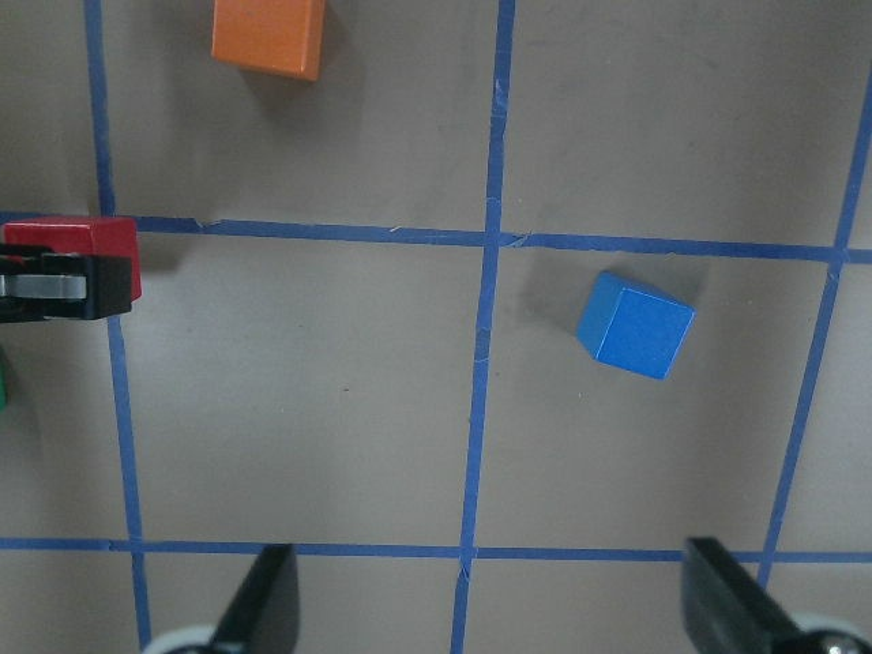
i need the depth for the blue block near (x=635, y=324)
The camera is 15.0 inches from the blue block near (x=635, y=324).
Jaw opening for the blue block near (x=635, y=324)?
It's about 2.6 inches across.
